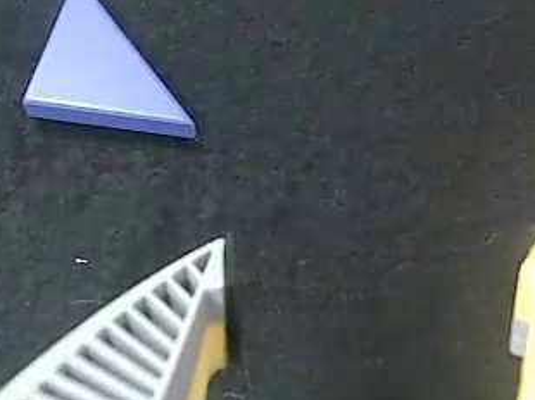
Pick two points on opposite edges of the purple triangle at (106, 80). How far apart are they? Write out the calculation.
Real size ≈ 2.8 cm
Edges: (56, 120), (140, 54)
Size in the image = √((140 - 56)² + (120 - 54)²) = 107 px
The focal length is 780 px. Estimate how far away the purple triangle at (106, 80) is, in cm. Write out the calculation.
Distance from the camera = focal length · real size / size in the image = 780 · 2.8 / 107 = 20.4 cm
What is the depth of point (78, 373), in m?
0.095
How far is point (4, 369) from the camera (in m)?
0.174
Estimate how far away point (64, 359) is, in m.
0.096
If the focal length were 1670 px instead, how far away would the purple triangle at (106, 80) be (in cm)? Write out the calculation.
Distance from the camera = focal length · real size / size in the image = 1670 · 2.8 / 107 = 43.7 cm
